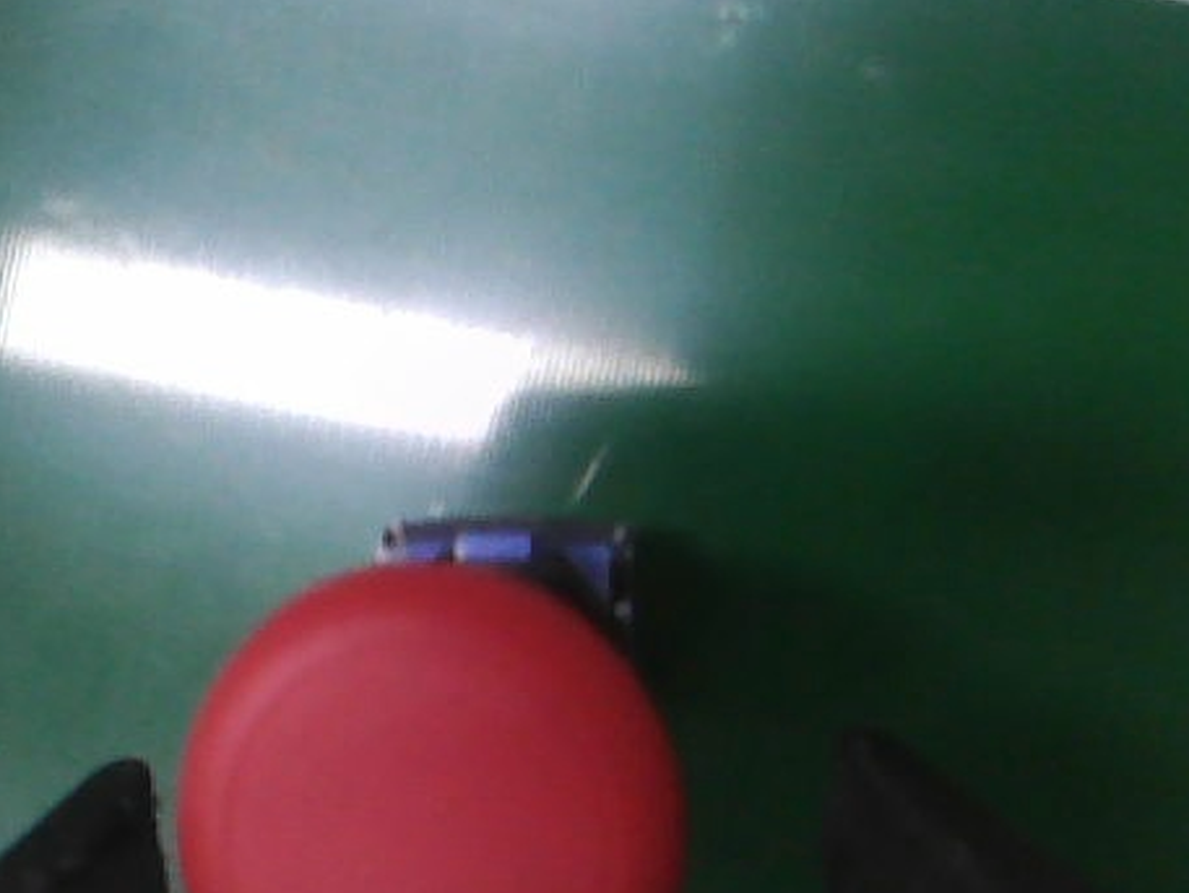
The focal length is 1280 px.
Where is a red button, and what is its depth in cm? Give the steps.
Pixel: (433, 813)
Endpoints: (180, 826), (682, 826)
Apparent span = 682 - 180 = 502 px
Real span ≈ 3.8 cm
Depth = focal length · real span / apparent span = 1280 · 3.8 / 502 = 9.7 cm
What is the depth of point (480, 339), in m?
0.167
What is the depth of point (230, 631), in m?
0.172
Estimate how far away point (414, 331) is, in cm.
16.8
